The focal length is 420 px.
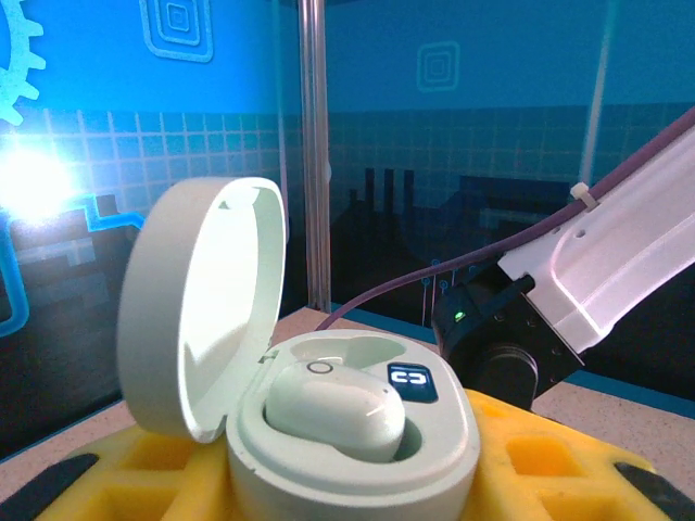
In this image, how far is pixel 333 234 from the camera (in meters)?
0.922

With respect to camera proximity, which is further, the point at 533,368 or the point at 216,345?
the point at 533,368

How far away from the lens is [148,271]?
50 mm

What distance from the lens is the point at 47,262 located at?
1.731 ft

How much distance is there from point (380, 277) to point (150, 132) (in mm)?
497

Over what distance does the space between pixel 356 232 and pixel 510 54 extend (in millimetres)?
423

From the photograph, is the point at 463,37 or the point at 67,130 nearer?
the point at 67,130

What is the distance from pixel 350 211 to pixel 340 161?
0.104 meters

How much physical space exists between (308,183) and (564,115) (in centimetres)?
48.7

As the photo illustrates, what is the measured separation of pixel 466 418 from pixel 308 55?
861 millimetres

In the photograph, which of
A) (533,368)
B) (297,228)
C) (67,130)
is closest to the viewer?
(533,368)

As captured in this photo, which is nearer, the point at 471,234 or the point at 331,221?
the point at 471,234

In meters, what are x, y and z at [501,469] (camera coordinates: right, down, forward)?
(0.021, 0.029, 0.058)

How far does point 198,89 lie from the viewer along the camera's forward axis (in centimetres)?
66.1

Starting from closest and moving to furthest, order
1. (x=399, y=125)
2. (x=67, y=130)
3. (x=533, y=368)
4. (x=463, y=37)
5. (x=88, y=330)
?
1. (x=533, y=368)
2. (x=67, y=130)
3. (x=88, y=330)
4. (x=463, y=37)
5. (x=399, y=125)

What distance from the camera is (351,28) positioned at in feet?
2.548

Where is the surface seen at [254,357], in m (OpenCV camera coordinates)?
(-0.020, 0.021, 0.090)

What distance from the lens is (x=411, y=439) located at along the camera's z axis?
6.2 centimetres

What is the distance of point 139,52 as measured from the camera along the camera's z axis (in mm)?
579

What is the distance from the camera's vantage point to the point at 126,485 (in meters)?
0.055

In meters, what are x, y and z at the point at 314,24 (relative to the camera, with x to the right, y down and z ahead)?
(-0.062, -0.445, 0.794)

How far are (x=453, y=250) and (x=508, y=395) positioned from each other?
572 millimetres

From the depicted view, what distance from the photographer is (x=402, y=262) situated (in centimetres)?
84.0
